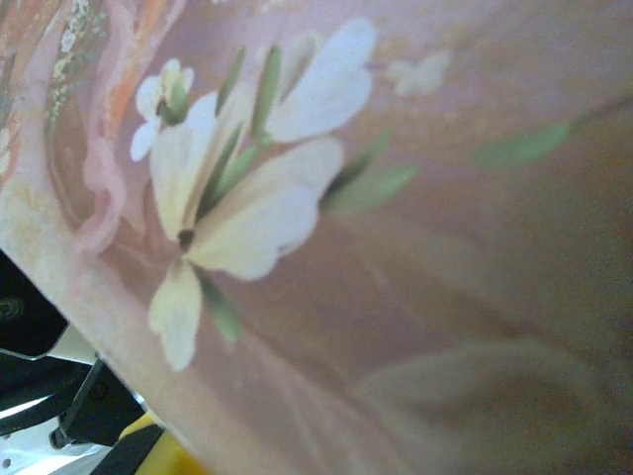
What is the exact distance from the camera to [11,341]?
12.4 centimetres

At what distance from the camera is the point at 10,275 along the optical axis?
0.119 m
